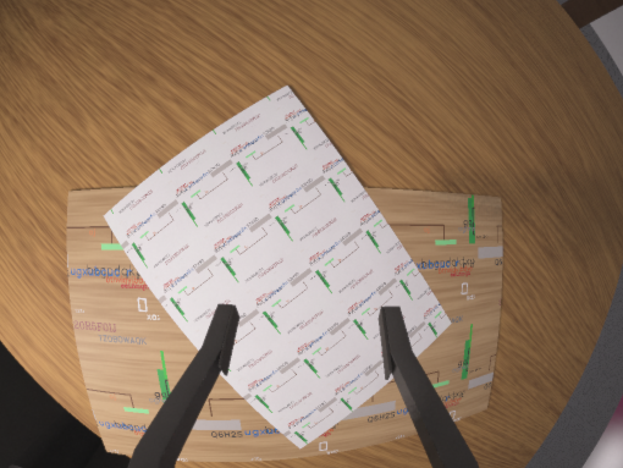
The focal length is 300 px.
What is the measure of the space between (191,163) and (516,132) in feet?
1.29

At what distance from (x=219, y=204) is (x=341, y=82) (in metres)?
0.17

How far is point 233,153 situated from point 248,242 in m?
0.08

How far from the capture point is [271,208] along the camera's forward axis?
0.844 ft

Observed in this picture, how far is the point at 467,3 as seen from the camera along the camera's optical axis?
1.045ft

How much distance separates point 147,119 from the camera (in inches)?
9.43

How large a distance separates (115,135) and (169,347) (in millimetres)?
203

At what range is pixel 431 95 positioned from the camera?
0.969ft

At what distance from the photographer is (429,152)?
11.49 inches

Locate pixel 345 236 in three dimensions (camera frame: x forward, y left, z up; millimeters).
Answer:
(269, -30, -2)

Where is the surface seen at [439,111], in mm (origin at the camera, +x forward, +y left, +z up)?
(296, -142, 138)

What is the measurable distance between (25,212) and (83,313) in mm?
127

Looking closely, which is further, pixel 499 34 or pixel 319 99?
pixel 499 34

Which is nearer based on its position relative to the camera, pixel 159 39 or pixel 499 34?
pixel 159 39

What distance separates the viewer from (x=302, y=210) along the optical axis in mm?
262

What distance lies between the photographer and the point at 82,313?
0.22 m

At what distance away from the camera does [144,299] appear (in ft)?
0.77

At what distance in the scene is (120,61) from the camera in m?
0.23

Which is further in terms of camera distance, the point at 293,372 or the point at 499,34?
the point at 499,34

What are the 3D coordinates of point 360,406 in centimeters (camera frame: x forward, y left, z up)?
(26.9, -4.9, -17.6)

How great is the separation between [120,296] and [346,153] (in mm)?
248
